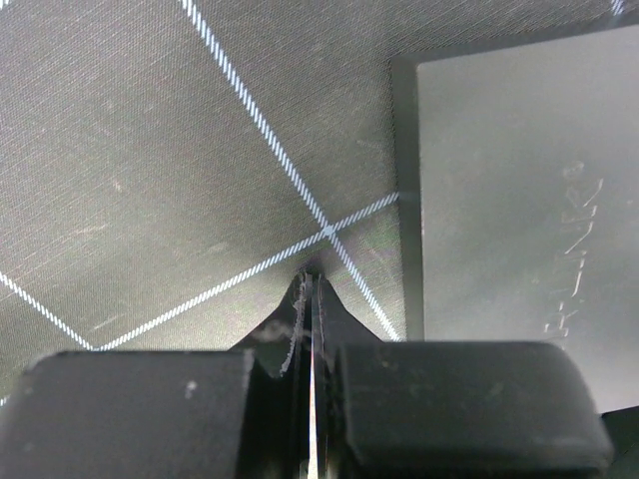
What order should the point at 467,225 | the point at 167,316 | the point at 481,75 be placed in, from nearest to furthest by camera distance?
the point at 481,75 → the point at 467,225 → the point at 167,316

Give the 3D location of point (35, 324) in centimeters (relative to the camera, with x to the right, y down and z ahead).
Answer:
(-10.9, 3.2, 14.9)

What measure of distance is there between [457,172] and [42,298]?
0.495ft

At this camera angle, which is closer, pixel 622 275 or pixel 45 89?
pixel 45 89

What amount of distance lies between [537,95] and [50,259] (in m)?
0.16

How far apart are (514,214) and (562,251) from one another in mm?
25

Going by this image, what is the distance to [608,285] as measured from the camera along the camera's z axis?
0.14 m

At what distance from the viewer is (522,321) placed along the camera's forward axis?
14.1 cm

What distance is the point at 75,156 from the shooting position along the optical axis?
12.0cm

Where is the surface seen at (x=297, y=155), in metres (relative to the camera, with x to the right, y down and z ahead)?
(-0.008, -0.028, 0.128)

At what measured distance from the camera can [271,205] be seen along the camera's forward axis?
0.444ft

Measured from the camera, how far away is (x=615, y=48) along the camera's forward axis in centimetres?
9.7

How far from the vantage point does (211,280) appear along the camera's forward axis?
14.8 centimetres

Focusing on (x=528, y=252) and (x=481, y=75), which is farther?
(x=528, y=252)

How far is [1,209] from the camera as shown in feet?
0.41

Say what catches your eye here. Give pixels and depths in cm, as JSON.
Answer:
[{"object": "switch", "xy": [520, 201], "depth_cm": 11.6}]

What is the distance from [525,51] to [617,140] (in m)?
0.04

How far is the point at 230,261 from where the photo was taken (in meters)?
0.14
